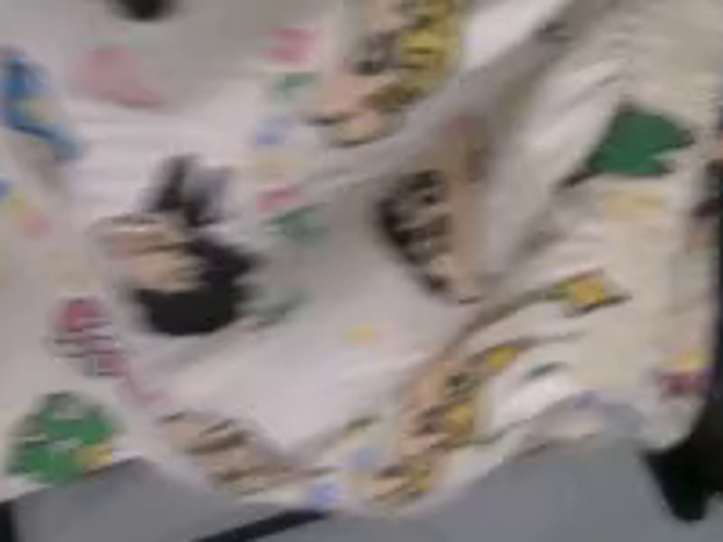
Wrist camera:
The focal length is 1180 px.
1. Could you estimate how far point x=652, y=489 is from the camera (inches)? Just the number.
50.8
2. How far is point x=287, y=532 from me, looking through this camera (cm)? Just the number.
126.9
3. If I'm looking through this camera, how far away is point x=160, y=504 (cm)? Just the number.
128.3
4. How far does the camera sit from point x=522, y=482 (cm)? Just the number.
129.8
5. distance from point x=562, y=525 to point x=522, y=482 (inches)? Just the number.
2.5
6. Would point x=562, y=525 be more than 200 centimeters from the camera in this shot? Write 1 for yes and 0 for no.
0
